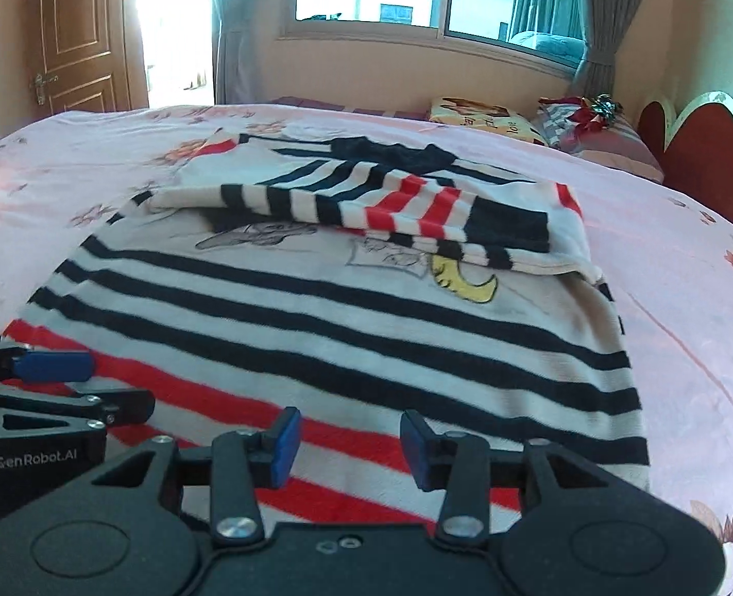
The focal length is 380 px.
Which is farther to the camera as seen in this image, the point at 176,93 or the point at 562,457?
the point at 176,93

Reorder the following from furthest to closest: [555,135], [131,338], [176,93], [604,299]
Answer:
1. [176,93]
2. [555,135]
3. [604,299]
4. [131,338]

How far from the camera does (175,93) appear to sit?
3138 millimetres

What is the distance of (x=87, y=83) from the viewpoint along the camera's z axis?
1.610 m

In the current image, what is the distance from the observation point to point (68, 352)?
0.541ft

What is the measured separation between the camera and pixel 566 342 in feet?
0.744

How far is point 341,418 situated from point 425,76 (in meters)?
1.956

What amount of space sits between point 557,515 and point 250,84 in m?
2.252

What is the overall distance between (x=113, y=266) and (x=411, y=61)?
1.895m

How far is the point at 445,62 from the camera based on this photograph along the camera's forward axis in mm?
1646

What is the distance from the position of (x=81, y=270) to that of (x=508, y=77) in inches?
78.36

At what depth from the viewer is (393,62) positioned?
1697 millimetres

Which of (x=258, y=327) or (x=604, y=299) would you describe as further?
(x=604, y=299)

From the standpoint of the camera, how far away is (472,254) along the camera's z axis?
0.280 m

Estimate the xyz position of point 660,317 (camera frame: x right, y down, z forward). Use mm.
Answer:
(255, 11, 262)

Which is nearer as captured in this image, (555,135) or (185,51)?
(555,135)

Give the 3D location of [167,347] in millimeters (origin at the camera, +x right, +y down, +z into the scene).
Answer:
(-115, 27, 201)

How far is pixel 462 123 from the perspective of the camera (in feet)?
4.257

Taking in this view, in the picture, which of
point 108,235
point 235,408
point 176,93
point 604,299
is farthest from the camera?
point 176,93

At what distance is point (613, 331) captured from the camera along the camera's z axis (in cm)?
22.8

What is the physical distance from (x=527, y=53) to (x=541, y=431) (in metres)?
2.063

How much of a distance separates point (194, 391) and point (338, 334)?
0.087 m

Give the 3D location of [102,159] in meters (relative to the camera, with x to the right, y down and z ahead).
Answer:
(-0.404, -0.226, 0.466)
